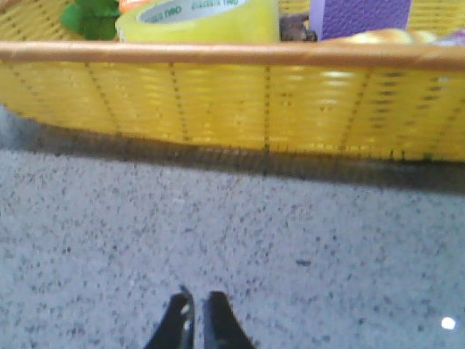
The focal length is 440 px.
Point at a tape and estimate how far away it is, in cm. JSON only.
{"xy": [222, 21], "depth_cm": 26.8}
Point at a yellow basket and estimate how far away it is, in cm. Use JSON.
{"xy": [383, 102], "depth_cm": 20.2}
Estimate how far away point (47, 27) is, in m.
0.364
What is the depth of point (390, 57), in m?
0.180
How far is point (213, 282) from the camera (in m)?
0.185
